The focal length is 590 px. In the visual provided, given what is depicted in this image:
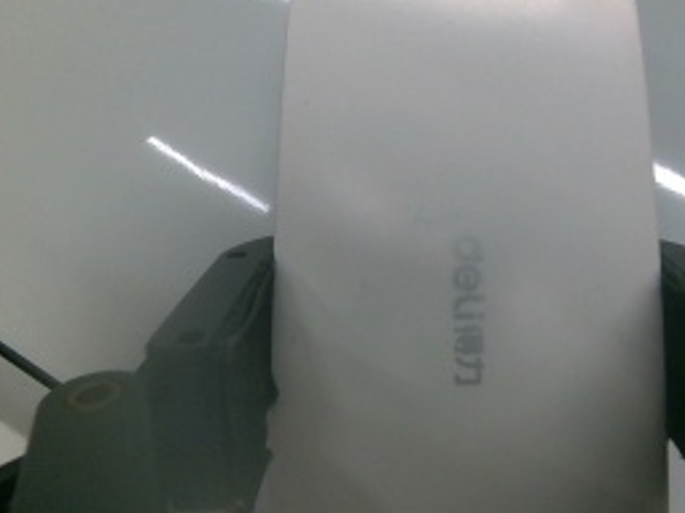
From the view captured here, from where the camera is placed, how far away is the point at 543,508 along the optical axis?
0.081m

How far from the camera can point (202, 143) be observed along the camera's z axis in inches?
5.90

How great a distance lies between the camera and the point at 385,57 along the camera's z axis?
92 mm

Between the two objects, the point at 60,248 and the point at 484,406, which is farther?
the point at 60,248

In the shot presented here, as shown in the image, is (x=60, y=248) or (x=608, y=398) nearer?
(x=608, y=398)

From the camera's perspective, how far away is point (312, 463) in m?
0.087

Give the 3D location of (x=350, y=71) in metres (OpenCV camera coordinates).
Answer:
(0.001, -0.030, 0.093)

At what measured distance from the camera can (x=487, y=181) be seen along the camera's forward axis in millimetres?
86

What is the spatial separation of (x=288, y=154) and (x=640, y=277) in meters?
0.057

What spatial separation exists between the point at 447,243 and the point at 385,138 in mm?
19

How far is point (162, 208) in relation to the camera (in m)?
0.152

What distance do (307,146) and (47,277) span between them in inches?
3.90

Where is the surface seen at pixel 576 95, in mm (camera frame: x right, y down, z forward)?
(36, -25, 87)

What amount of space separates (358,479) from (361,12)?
73 millimetres

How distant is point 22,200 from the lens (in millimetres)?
161

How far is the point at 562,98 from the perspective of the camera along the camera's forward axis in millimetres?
87

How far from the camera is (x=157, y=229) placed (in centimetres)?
15.2

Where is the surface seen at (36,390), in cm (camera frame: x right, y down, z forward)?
(-9.0, 4.0, 18.5)

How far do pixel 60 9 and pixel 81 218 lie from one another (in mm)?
56

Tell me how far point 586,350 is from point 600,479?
0.018m

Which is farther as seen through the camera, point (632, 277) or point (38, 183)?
point (38, 183)
